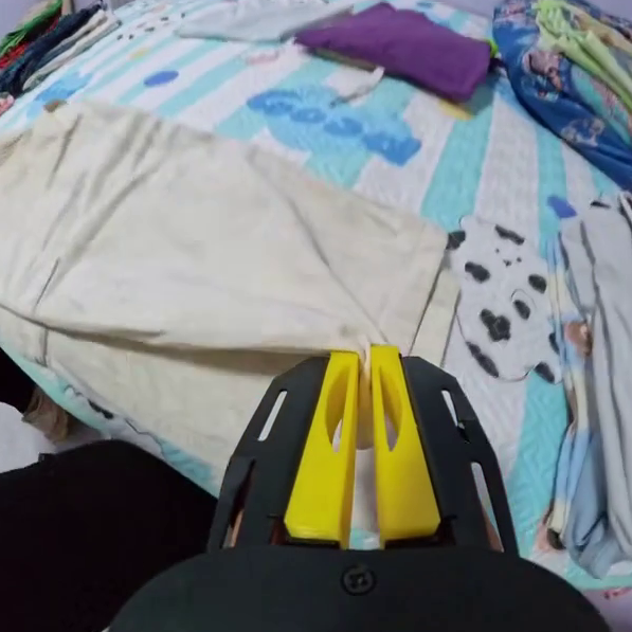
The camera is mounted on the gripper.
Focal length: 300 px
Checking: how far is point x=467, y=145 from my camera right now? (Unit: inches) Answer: About 12.4 inches.
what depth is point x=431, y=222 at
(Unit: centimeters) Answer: About 25.9 centimeters.
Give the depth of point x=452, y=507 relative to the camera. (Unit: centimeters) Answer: About 5.3 centimeters.
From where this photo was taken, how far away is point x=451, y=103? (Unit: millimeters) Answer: About 354 millimeters.
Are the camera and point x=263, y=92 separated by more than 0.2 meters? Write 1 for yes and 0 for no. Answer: 1
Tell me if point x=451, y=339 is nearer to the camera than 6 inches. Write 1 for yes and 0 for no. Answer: 0
